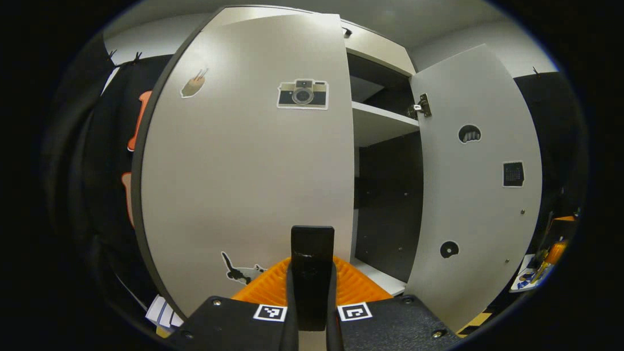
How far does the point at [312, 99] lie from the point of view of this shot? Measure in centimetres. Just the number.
19.8
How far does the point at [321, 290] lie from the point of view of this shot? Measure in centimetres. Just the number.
13.2
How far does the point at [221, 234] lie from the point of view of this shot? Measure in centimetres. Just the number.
16.5
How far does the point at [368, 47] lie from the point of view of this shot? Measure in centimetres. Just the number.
29.9
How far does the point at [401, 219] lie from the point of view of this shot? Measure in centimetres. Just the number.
39.5
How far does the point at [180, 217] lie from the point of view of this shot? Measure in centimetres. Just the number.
15.7
